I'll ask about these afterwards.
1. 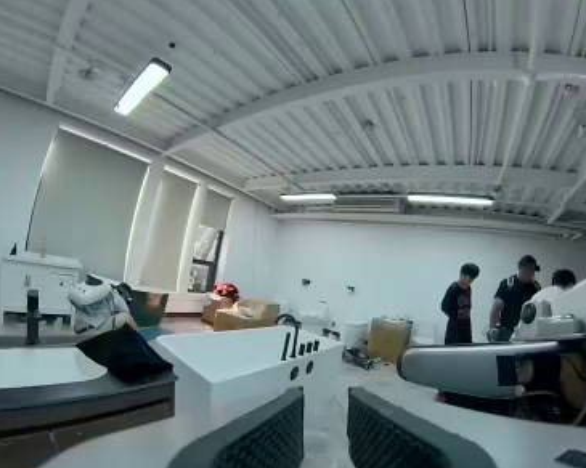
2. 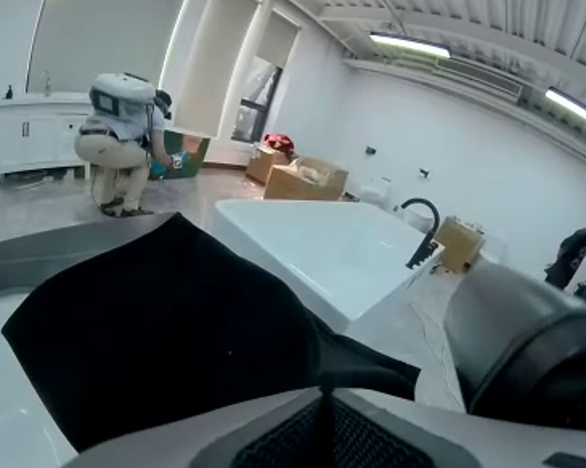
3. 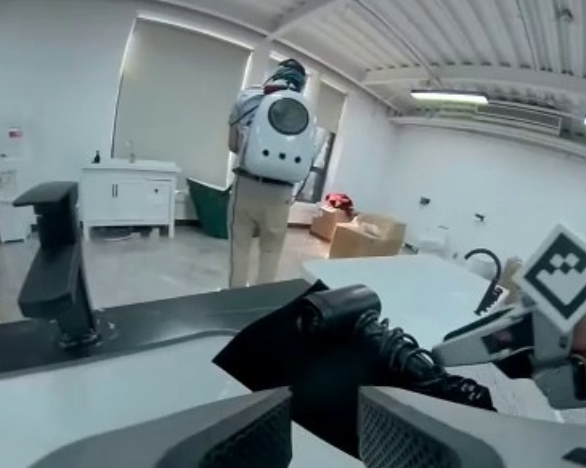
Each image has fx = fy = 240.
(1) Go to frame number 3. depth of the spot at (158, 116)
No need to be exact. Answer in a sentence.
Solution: It's about 2.8m away.
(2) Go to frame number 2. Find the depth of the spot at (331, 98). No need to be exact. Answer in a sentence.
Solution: The camera is 4.7m from the spot at (331, 98).
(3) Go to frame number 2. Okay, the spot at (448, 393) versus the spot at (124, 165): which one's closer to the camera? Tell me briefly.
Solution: the spot at (448, 393)
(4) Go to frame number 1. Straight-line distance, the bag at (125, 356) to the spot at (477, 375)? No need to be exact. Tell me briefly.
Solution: Just about 0.9m.
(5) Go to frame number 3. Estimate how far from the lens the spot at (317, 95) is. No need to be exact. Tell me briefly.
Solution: 4.0m.
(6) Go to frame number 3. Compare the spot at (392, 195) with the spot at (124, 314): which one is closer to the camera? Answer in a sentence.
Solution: The closer one is the spot at (124, 314).
